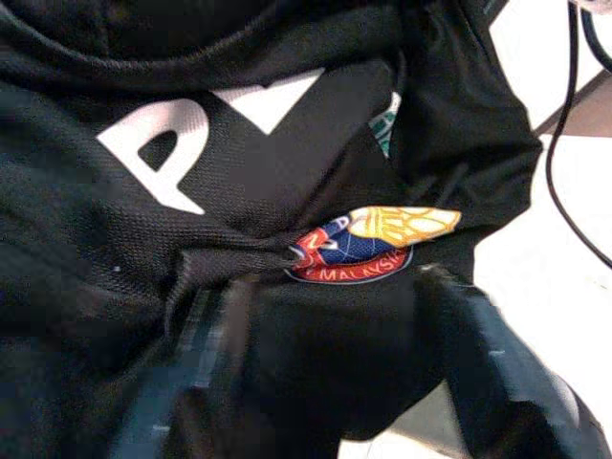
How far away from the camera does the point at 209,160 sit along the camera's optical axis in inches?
3.97

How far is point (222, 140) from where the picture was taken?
0.337 ft

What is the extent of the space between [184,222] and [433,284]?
0.205 feet

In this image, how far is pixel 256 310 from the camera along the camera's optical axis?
0.313 feet

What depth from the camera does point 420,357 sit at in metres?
0.104

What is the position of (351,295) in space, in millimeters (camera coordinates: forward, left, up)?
(113, -13, -19)

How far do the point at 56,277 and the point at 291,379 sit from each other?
0.064 m

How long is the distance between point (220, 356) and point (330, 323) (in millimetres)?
43

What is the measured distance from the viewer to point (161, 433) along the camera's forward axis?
0.202 feet

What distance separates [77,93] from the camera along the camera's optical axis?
0.085m

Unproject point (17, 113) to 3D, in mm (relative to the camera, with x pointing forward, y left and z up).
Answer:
(78, 58, 23)

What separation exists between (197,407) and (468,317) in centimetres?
5.5

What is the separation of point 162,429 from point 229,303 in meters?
0.027

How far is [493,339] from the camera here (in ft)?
0.240

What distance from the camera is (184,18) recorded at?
8.3 cm

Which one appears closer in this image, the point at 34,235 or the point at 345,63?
the point at 34,235

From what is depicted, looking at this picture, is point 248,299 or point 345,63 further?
point 345,63

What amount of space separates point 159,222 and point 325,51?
72 mm

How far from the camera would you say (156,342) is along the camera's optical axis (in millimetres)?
86

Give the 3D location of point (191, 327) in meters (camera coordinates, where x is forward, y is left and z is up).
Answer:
(0.076, 0.022, -0.019)
